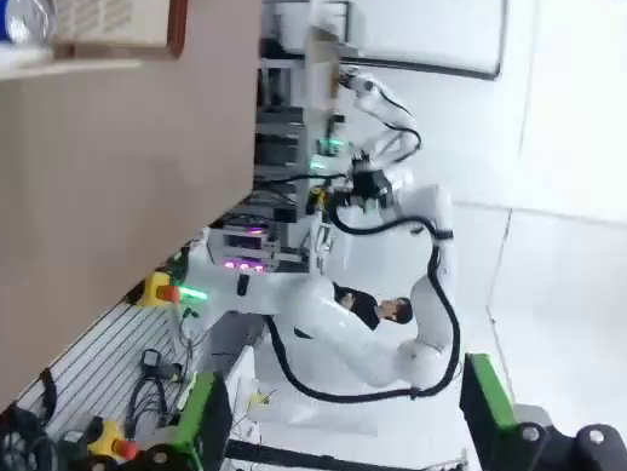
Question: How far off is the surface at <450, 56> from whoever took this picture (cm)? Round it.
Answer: ~395 centimetres.

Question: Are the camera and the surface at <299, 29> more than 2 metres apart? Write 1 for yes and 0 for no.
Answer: 1

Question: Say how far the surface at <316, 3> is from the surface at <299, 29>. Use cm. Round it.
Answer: ~163 centimetres.

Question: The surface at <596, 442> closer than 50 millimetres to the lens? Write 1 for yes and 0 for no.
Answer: 0

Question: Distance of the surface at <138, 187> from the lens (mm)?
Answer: ~646 millimetres.

